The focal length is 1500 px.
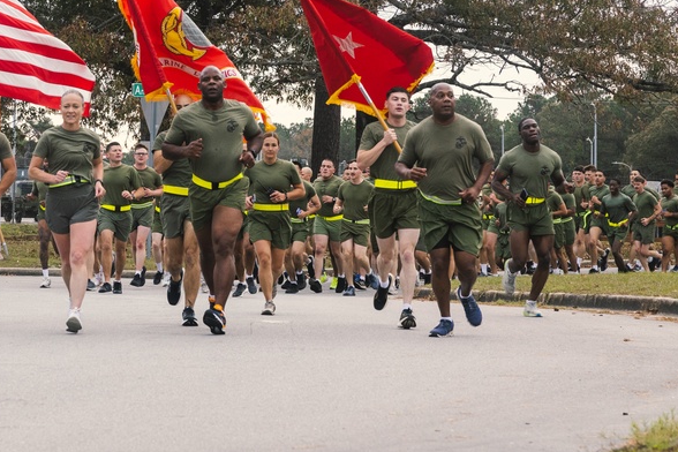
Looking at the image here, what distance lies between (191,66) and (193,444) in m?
11.4

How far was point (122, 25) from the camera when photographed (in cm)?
3425

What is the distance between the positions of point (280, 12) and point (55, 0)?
6.41m

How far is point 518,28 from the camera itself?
1218 inches

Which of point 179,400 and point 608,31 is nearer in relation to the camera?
point 179,400

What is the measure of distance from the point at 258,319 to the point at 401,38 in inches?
164

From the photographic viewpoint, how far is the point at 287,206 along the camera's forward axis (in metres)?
16.9

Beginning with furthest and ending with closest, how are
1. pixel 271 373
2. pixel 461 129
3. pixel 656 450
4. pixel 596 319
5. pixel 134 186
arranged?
pixel 134 186 → pixel 596 319 → pixel 461 129 → pixel 271 373 → pixel 656 450

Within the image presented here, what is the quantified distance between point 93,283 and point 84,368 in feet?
36.2

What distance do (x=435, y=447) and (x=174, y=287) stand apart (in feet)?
26.5

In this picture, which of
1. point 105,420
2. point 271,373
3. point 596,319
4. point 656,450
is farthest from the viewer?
point 596,319

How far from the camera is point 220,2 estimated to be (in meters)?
35.0

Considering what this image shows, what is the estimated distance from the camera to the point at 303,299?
18529 mm

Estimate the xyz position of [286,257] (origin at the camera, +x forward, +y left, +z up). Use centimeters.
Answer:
(2268, 79, -48)

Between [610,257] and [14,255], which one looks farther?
[610,257]

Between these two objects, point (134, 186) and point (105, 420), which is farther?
point (134, 186)

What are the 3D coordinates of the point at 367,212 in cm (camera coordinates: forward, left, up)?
(1986, -37, 18)

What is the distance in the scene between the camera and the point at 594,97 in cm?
3190

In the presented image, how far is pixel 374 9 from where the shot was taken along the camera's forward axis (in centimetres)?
3225

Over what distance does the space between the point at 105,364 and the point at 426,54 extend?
25.8ft

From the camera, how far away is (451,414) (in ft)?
24.8

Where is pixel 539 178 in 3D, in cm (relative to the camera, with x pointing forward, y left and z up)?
(1524, -202, 49)

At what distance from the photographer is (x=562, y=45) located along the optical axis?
3048 cm
